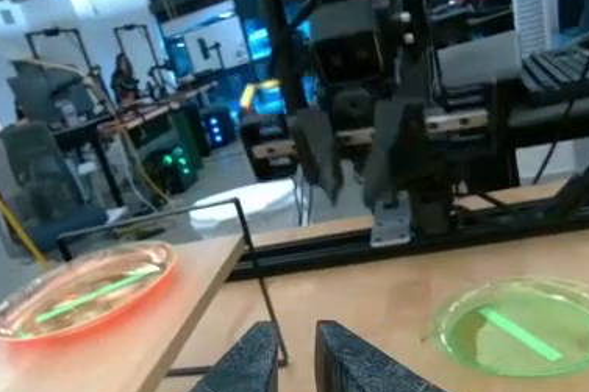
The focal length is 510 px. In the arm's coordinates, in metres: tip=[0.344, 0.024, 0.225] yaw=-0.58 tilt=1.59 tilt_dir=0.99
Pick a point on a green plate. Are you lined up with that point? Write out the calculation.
Green plate: pixel (530, 327)
Going straight down, the gripper lands: below the picture
Error right in the picture ~ 0.190 m
Error up in the picture ~ 0.311 m
Picture right, in the arm's axes = (cos(yaw), sin(yaw)) = (cos(-0.58), sin(-0.58)) = (0.836, -0.548)
Picture up, in the arm's axes = (-sin(yaw), cos(yaw)) = (0.548, 0.836)
Move = error right * picture right + error up * picture up = 0.190 * (0.836, -0.548) + 0.311 * (0.548, 0.836) = (0.329, 0.156) m
New position = tip + move = (0.344, 0.024) + (0.329, 0.156) = (0.673, 0.180) m
Length of the move = sqrt(0.329**2 + 0.156**2) = 0.364 m
Lined up (within 0.02 m)? 0.364 >= 0.02, so no
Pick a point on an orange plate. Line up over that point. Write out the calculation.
Orange plate: pixel (96, 286)
Going straight down, the gripper lands: below the picture
Error right in the picture ~ -0.167 m
Error up in the picture ~ 0.302 m
Picture right, in the arm's axes = (cos(yaw), sin(yaw)) = (cos(-0.58), sin(-0.58)) = (0.836, -0.548)
Picture up, in the arm's axes = (-sin(yaw), cos(yaw)) = (0.548, 0.836)
Move = error right * picture right + error up * picture up = -0.167 * (0.836, -0.548) + 0.302 * (0.548, 0.836) = (0.026, 0.344) m
New position = tip + move = (0.344, 0.024) + (0.026, 0.344) = (0.370, 0.368) m
Length of the move = sqrt(0.026**2 + 0.344**2) = 0.345 m
Lined up before moving (within 0.02 m)? 0.345 >= 0.02, so no
